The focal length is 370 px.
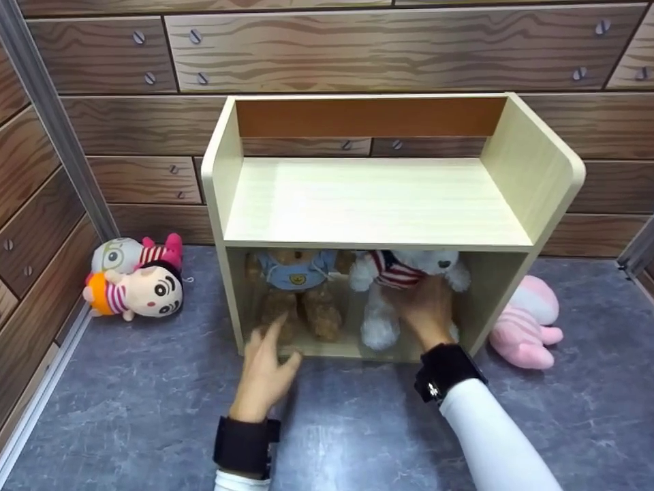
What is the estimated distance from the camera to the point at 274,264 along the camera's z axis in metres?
0.65

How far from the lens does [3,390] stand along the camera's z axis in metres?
0.56

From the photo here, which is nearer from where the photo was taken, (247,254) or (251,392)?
(251,392)

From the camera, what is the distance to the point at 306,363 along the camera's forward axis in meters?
0.67

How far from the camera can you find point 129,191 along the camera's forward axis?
762 millimetres

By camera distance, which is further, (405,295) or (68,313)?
(68,313)

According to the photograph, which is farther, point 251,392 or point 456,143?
point 456,143

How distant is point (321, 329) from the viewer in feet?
2.17

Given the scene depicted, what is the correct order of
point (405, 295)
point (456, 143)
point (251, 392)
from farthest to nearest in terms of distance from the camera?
point (456, 143) > point (405, 295) > point (251, 392)

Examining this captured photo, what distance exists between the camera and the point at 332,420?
0.60m

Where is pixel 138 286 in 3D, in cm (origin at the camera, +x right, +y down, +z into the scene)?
(-34.8, 7.7, 64.8)

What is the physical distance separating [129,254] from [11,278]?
209 mm

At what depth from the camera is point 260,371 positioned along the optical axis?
0.49 m

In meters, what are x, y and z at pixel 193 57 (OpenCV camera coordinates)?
(-0.222, -0.314, 0.588)

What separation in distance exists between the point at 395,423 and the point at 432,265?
25.8cm

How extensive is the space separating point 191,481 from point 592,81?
87.6 centimetres

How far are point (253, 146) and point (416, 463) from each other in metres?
0.60

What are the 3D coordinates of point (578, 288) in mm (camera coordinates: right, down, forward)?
(511, 87, 845)

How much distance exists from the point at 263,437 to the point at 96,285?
0.42 meters

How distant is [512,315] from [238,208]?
510 mm

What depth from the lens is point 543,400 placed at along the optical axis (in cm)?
66.2

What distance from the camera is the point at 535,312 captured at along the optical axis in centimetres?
71.7

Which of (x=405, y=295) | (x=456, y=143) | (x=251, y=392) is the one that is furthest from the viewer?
(x=456, y=143)
